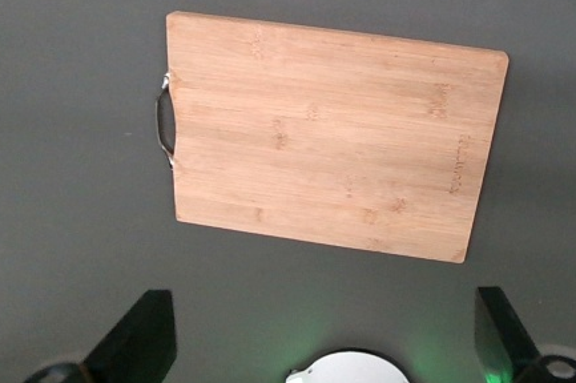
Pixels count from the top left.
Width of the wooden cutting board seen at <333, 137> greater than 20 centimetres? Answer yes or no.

Yes.

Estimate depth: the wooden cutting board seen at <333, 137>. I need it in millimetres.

528 millimetres.

